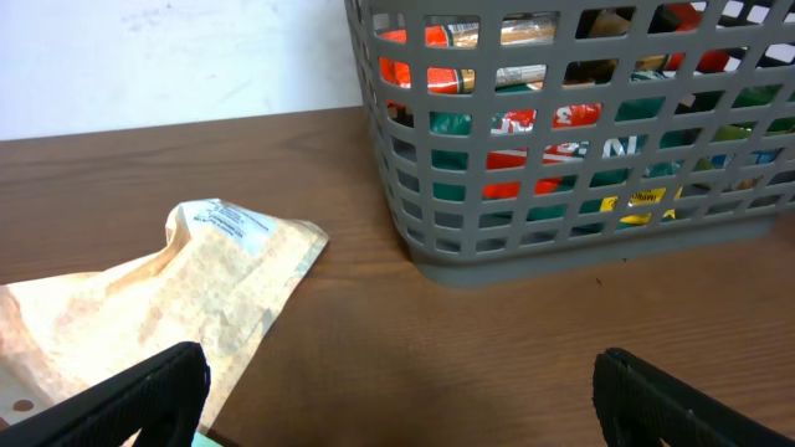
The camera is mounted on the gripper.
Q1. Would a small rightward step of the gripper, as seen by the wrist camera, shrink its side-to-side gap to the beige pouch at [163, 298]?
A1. no

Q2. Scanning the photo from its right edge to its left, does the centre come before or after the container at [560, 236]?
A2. after

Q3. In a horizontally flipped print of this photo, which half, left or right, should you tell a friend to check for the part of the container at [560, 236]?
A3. left

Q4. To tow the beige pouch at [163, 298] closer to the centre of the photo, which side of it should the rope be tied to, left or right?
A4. right

